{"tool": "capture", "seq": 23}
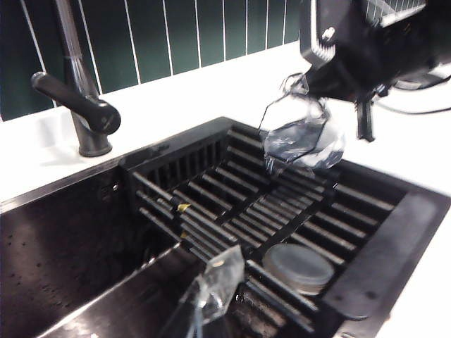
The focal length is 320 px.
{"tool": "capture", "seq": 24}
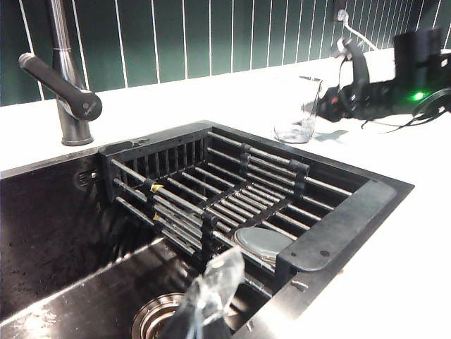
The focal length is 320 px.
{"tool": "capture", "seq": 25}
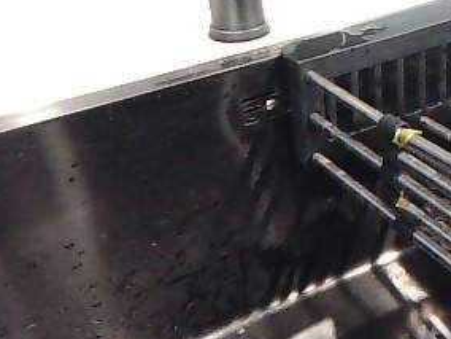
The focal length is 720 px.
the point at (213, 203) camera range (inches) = 20.2
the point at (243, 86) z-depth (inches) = 19.2
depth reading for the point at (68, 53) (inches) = 21.8
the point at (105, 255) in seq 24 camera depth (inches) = 21.0
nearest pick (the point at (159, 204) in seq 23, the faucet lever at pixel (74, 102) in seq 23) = faucet lever at pixel (74, 102) in seq 23
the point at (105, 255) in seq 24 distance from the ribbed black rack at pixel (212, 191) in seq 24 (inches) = 8.2
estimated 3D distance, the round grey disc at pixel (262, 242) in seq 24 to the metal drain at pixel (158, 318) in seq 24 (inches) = 8.3
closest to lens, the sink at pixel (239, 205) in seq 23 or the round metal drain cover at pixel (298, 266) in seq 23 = round metal drain cover
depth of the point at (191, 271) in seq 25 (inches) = 20.8
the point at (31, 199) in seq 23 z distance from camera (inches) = 15.3
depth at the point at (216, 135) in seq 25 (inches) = 19.4
